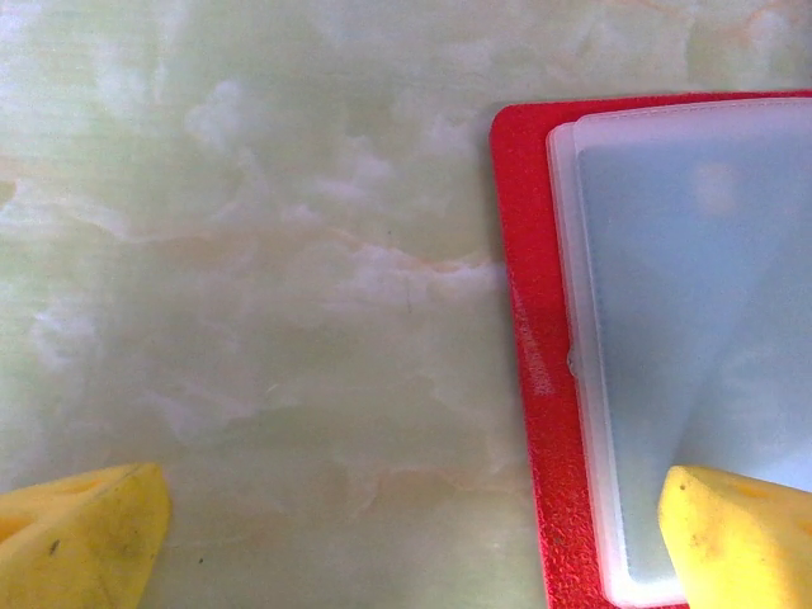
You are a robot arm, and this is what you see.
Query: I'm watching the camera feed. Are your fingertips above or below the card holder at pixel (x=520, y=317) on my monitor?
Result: below
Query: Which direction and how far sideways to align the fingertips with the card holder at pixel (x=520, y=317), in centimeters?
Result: 2.2 cm to the right
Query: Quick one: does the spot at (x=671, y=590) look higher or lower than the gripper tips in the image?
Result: lower
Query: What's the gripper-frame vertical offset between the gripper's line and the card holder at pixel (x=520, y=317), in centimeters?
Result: 2.1 cm up
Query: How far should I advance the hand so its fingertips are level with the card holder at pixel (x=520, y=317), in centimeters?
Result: approximately 1.8 cm
